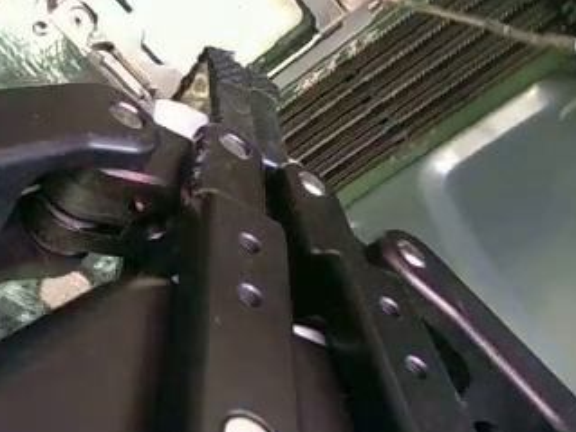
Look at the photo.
The z-distance from the camera to the spot at (392, 385) is 83mm.
Of the two, the spot at (529, 356) and the spot at (250, 51), the one nearest the camera is the spot at (529, 356).
In the real scene, the spot at (529, 356) and the spot at (123, 98) are separated by 73mm, point to point.
Along the camera's viewing axis, the spot at (446, 389) is 89mm out.
In camera coordinates, the spot at (62, 411) has a depth of 65mm.
Seen from the camera, the spot at (410, 84) lies at a depth of 240mm.
The real-world distance between the spot at (62, 411) and the spot at (410, 84) is approximately 195mm.
The camera sees the spot at (123, 98) at a depth of 112mm.
